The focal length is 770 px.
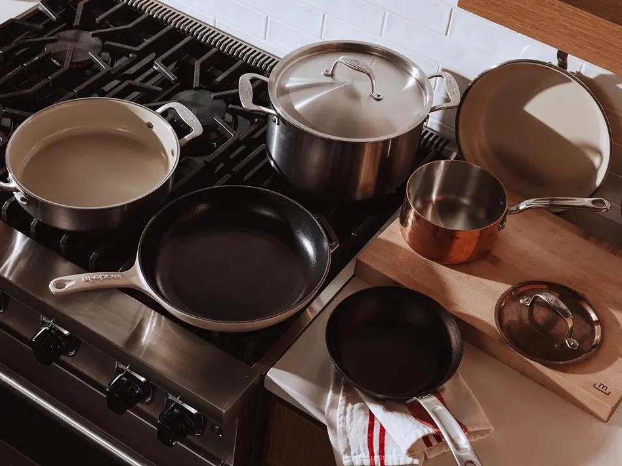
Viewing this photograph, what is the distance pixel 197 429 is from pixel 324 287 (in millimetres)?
275

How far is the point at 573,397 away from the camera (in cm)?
104

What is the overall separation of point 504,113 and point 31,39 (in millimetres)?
897

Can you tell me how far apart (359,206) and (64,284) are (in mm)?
485

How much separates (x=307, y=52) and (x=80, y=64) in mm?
454

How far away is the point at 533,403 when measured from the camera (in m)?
1.06

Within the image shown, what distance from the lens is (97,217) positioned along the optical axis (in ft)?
3.65

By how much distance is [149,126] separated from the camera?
1.28 meters

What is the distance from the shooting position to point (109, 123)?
1303 millimetres

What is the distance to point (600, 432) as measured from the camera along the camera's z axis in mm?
1037

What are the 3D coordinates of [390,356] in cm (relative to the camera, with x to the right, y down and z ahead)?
(11, 17, 108)

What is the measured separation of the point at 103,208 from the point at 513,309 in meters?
0.61

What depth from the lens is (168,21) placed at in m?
1.59

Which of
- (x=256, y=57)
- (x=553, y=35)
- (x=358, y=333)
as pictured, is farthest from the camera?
(x=256, y=57)

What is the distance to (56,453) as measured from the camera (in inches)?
55.6

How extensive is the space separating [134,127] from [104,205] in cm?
18

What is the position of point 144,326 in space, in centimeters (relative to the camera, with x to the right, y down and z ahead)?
(-23, 13, 108)

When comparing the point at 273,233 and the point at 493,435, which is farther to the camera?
the point at 273,233

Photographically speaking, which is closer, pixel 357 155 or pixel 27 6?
pixel 357 155

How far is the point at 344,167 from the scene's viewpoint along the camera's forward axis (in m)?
1.18

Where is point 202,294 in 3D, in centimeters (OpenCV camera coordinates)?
(-16, 9, 111)

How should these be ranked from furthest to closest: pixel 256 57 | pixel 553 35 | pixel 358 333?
pixel 256 57 > pixel 358 333 > pixel 553 35

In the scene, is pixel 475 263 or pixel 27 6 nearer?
pixel 475 263
